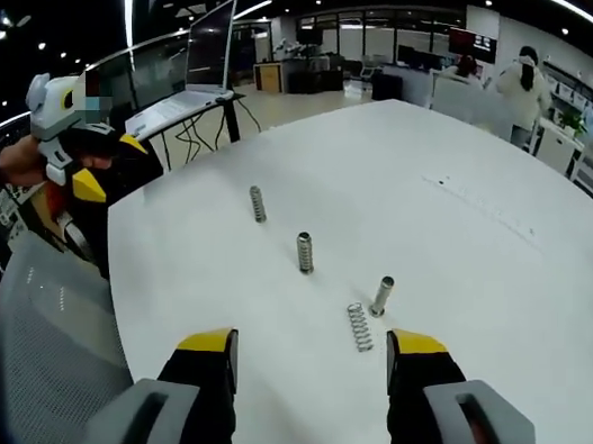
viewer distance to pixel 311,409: 16 centimeters.
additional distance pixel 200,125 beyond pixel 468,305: 320 centimeters.
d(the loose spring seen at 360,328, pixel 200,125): 395 centimeters.
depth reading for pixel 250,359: 20 centimeters.
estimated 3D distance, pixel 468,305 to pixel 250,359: 25 centimeters.
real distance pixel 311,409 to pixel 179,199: 42 centimeters.
